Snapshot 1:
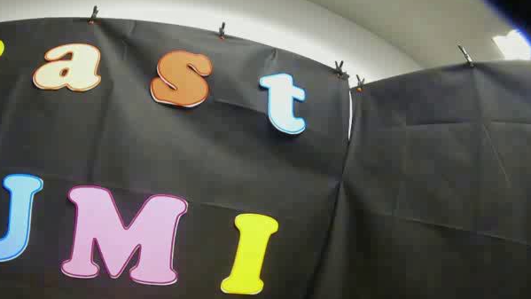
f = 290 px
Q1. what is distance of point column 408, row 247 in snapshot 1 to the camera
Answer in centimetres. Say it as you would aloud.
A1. Eighty-two centimetres.

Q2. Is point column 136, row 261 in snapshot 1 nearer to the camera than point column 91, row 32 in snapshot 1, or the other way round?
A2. Point column 136, row 261 in snapshot 1.

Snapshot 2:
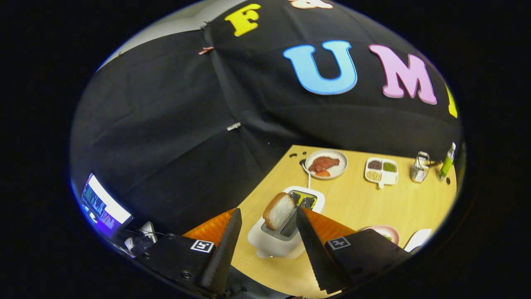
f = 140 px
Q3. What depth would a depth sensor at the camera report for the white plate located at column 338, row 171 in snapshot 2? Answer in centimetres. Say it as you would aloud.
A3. Fifty-five centimetres.

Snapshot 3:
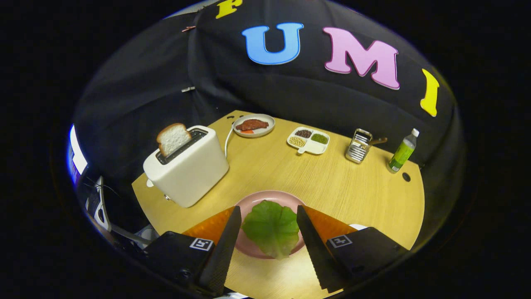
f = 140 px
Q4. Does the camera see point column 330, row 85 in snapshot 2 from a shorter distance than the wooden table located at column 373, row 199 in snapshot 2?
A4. No.

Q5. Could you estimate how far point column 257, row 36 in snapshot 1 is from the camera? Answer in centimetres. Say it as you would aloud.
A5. One hundred sixteen centimetres.

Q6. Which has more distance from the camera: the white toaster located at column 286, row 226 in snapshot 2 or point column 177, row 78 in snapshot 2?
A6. Point column 177, row 78 in snapshot 2.

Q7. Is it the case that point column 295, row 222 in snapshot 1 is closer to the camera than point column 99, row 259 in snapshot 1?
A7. No.

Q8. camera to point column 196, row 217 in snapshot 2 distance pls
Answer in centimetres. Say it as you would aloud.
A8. Seventy centimetres.

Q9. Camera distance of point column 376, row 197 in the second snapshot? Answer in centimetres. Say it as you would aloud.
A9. Thirty-six centimetres.

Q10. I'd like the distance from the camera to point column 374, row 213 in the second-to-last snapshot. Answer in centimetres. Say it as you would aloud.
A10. Thirty-two centimetres.

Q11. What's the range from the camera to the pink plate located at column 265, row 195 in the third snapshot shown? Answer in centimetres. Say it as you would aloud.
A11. Thirty-three centimetres.

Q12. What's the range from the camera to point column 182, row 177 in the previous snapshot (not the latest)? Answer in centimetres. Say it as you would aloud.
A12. Sixty-five centimetres.

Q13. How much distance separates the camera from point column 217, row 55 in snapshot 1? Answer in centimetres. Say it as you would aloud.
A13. One hundred three centimetres.

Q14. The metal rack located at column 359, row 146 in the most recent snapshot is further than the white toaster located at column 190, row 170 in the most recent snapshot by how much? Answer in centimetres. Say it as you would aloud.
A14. Twelve centimetres.

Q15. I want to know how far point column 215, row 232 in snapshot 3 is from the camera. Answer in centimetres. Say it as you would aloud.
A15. Eight centimetres.

